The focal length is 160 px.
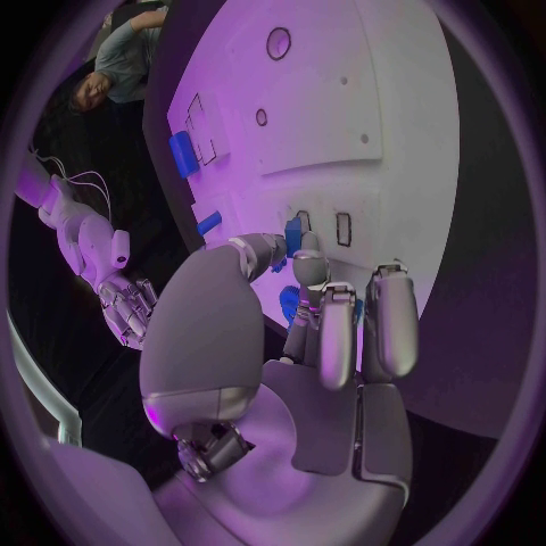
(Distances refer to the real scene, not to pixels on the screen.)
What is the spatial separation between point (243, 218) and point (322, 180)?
12.4 cm

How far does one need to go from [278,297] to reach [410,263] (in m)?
0.193

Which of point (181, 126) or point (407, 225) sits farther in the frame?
point (181, 126)

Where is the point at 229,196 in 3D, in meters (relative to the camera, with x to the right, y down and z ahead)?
(-0.062, -0.084, 0.195)

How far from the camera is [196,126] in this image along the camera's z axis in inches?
5.71

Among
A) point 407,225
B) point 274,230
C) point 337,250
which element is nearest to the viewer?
point 407,225

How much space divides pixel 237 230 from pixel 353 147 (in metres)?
0.175

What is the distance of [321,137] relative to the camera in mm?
84

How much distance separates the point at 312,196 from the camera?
11.3 centimetres

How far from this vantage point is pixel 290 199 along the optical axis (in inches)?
5.07

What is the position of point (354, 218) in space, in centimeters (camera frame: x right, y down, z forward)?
(5.7, -3.1, 10.0)

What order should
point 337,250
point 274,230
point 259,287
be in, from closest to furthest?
1. point 337,250
2. point 274,230
3. point 259,287

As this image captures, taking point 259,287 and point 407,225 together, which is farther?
point 259,287

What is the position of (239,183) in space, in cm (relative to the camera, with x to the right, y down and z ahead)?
(-4.3, -8.7, 17.2)

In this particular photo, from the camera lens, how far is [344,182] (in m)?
0.096

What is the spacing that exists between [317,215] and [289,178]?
1.47 inches

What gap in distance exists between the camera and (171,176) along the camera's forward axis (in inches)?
13.35

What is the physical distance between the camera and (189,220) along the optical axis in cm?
39.3

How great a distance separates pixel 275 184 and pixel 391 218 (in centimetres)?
10.3

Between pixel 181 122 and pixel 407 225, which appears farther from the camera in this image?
pixel 181 122

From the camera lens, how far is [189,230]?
1.434 ft

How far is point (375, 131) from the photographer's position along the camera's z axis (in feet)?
0.205

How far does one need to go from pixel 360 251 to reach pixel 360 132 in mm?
69
